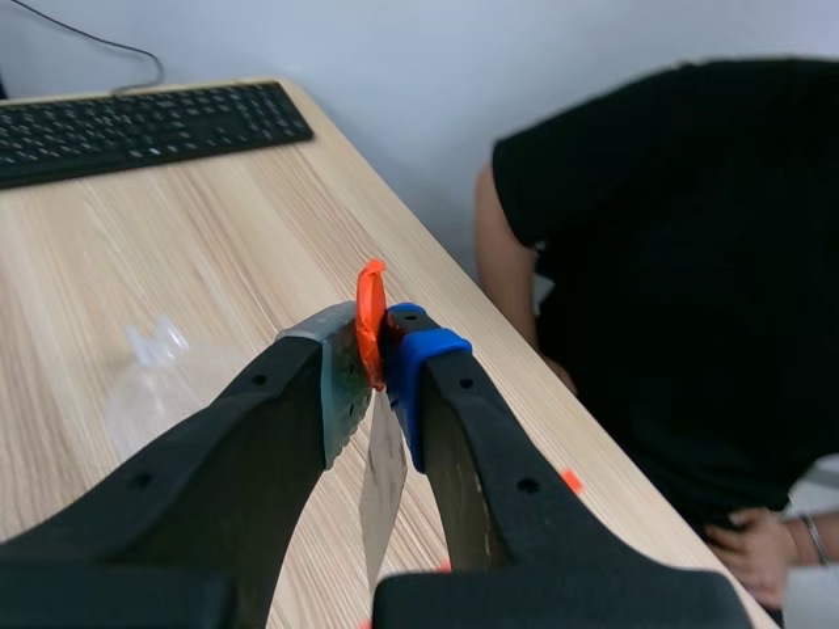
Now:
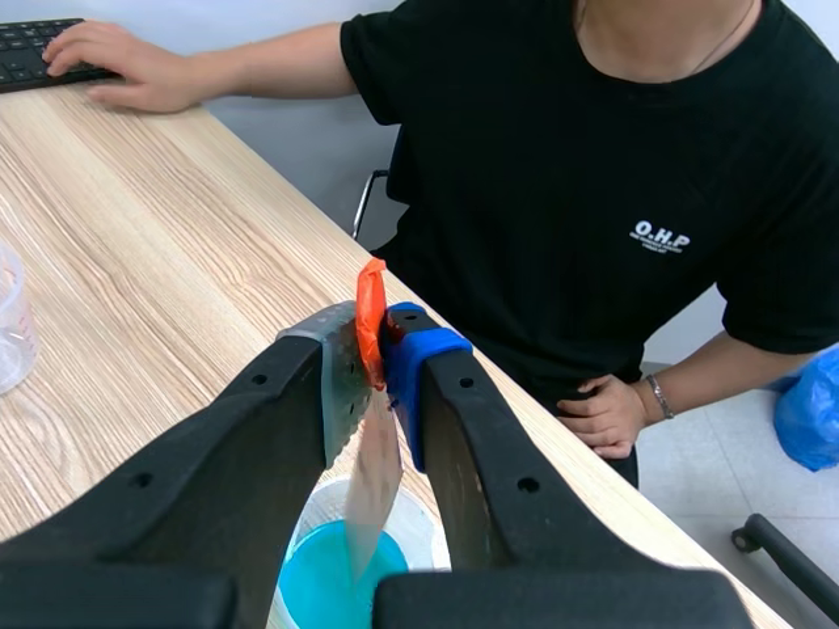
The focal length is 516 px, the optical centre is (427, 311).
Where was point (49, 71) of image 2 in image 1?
[251, 137]
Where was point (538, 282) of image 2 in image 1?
[713, 409]
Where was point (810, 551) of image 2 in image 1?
out of view
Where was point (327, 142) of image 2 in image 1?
hidden
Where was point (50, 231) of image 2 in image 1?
[251, 310]
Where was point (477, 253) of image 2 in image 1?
[648, 367]
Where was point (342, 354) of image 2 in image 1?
on the gripper
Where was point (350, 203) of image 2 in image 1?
hidden
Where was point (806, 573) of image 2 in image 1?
out of view
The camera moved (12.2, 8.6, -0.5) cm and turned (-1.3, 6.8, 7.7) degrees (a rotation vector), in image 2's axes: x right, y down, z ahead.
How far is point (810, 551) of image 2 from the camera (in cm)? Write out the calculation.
Same point in image 1: out of view, so can't triangulate
Depth by eye ≈ 125.4 cm
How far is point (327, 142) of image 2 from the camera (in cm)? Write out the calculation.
Same point in image 1: hidden, so can't triangulate
Depth by eye ≈ 85.5 cm
